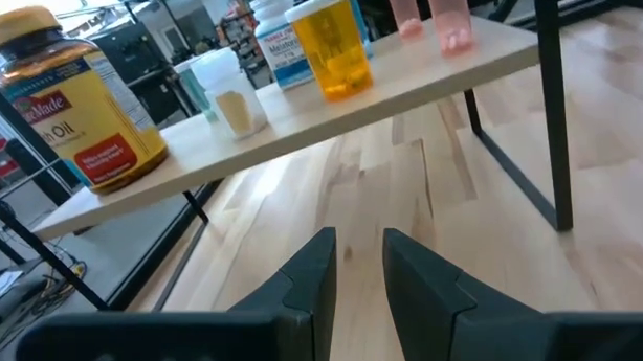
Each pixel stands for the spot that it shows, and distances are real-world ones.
point (x=116, y=295) ↔ point (x=263, y=203) distance: 23.8 cm
depth of point (x=378, y=107): 24.1 cm
point (x=114, y=81) to point (x=456, y=64) dist: 28.5 cm
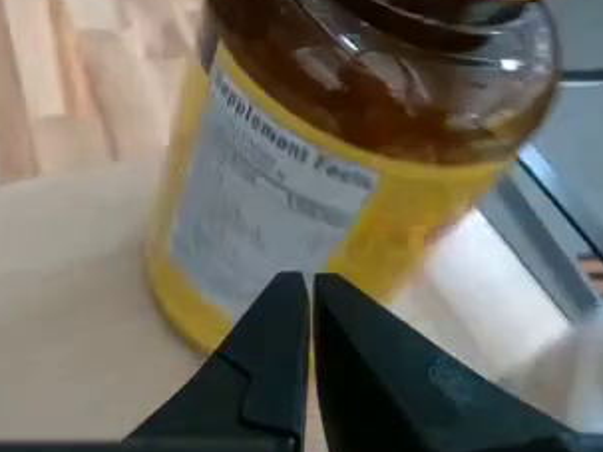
point (x=138, y=56) ↔ point (x=369, y=142) distance: 39.2 cm
depth of point (x=138, y=56): 46.4 cm
point (x=432, y=295) to point (x=566, y=369) dist: 7.6 cm
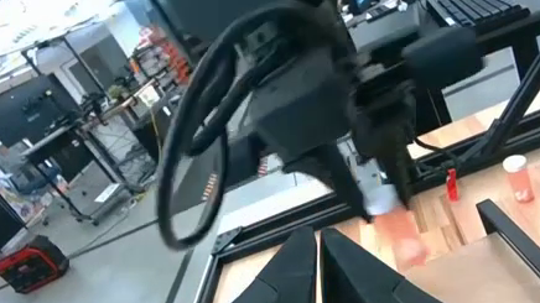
point (x=279, y=264) ↔ point (x=105, y=37) distance: 543.1 cm
depth of point (x=456, y=139): 70.2 cm
point (x=456, y=139) to point (x=50, y=167) dist: 434.4 cm
